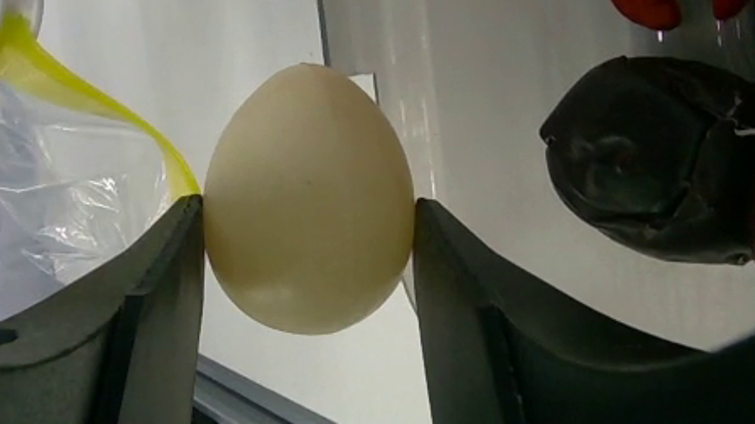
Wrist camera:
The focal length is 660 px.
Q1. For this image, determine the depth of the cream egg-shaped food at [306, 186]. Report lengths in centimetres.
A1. About 12.7 centimetres.

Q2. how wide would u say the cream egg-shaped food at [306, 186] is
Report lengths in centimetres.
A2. Probably around 4.2 centimetres.

